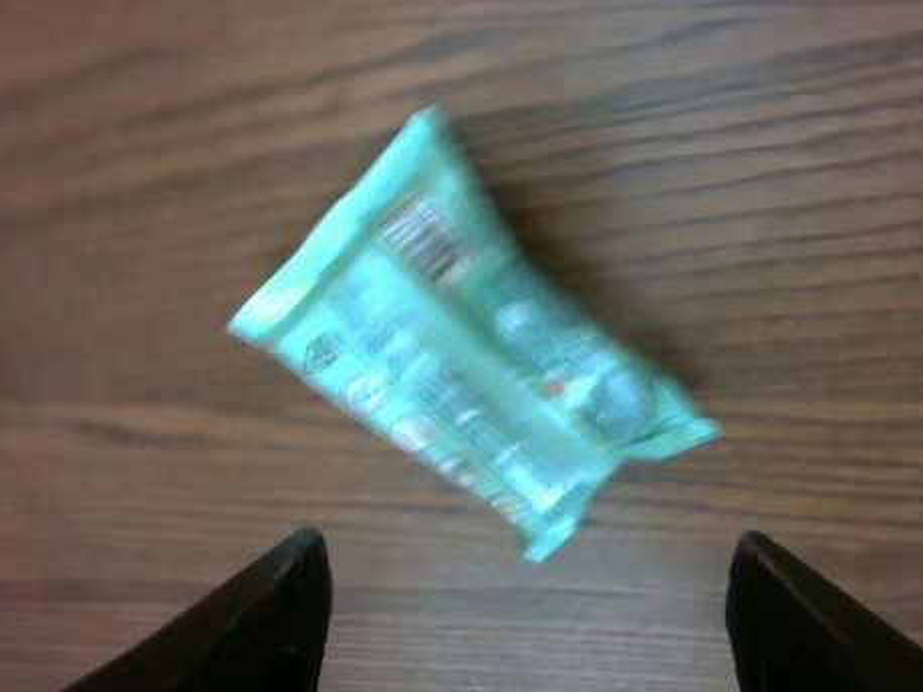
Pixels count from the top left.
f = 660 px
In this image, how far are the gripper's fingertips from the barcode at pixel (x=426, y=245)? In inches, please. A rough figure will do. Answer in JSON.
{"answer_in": 5}
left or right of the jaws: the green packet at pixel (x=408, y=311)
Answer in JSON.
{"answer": "left"}
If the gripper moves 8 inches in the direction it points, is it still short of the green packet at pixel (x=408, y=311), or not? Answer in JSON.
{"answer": false}
